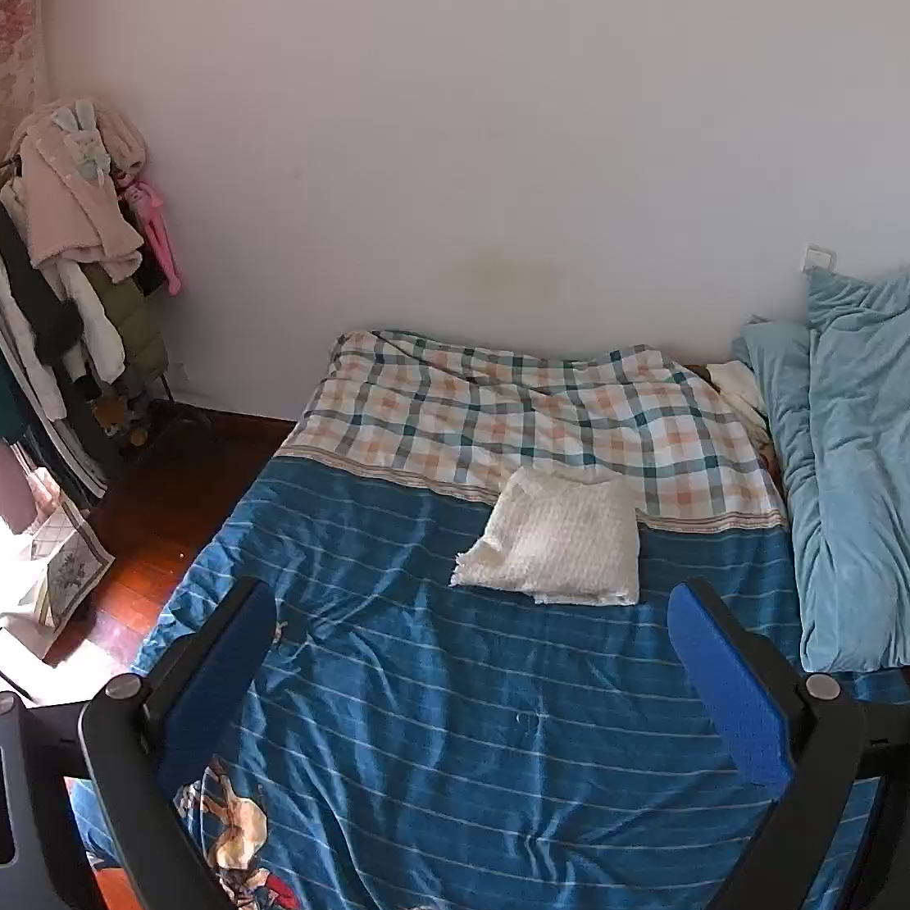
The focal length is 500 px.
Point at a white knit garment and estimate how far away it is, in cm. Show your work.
Position in the image: (557, 539)
Endpoints: (485, 531), (637, 544)
Span in pixels = √((637 − 485)² + (544 − 531)²) = 153 px
True span ≈ 28.6 cm
Distance from the camera = focal length × true span / span in pixels = 500 × 28.6 / 153 = 93.5 cm
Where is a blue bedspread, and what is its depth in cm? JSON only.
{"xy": [516, 761], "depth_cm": 63.5}
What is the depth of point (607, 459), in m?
1.090
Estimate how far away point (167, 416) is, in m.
1.931
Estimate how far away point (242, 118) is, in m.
1.144
